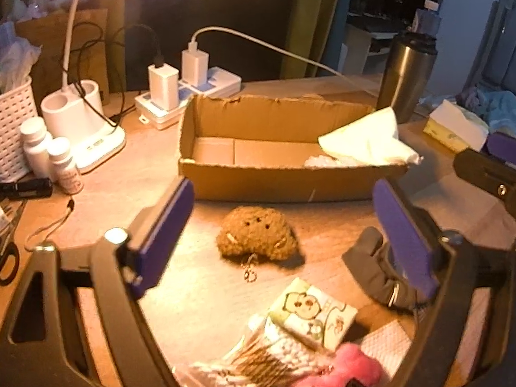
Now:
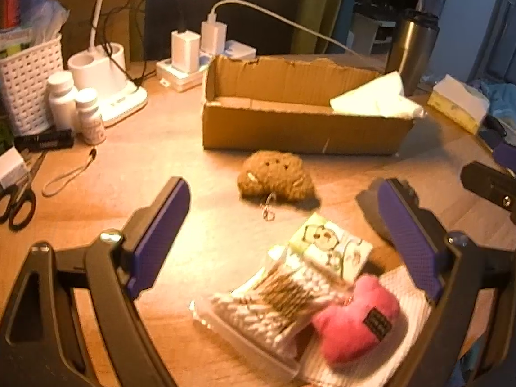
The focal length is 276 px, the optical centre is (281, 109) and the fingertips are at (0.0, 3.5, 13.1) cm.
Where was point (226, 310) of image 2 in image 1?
[206, 378]
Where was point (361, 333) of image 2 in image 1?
out of view
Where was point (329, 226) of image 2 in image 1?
[312, 292]
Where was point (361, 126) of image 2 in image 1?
[351, 176]
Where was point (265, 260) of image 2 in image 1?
[244, 330]
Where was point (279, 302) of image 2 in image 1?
[258, 374]
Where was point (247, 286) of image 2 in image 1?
[225, 358]
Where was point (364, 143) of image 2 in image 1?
[353, 190]
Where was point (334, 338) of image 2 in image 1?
out of view
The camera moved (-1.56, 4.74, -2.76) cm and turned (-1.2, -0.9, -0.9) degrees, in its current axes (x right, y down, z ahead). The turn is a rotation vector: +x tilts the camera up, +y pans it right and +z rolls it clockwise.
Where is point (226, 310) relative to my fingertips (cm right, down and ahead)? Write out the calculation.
Match in image 1: (206, 378)
Lens distortion: too large to triangulate
Depth by eye ≈ 14.9 cm
Right of the camera ≈ -3.8 cm
Down from the camera ≈ 13.8 cm
From the fingertips = (right, down, depth) - fingertips = (-3.8, 13.8, 14.9) - (0.0, 3.5, 13.1) = (-3.8, 10.3, 1.8) cm
Between the fingers? no
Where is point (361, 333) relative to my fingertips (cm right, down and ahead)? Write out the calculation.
Match in image 1: out of view, so can't triangulate
Depth by eye ≈ 13.2 cm
Right of the camera ≈ 5.3 cm
Down from the camera ≈ 14.9 cm
From the fingertips = (right, down, depth) - fingertips = (5.3, 14.9, 13.2) - (0.0, 3.5, 13.1) = (5.3, 11.4, 0.1) cm
Between the fingers? no
